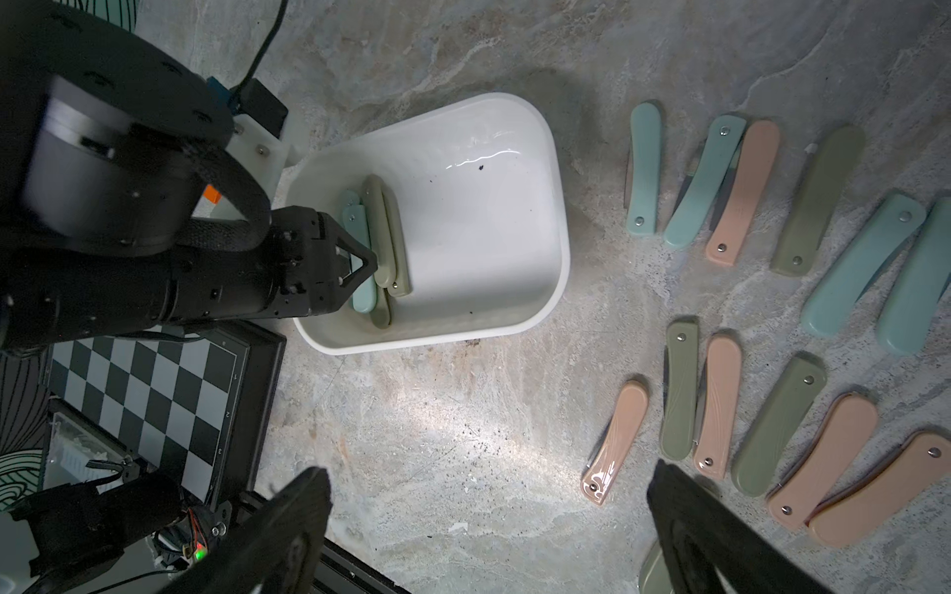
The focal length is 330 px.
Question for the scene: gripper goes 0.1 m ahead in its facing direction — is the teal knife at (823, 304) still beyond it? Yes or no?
yes
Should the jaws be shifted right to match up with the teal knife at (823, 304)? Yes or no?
yes
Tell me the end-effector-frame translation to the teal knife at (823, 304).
right: 0.233 m, down: 0.020 m, forward: 0.141 m
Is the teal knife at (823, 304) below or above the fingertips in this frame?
above
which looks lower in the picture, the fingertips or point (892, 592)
point (892, 592)
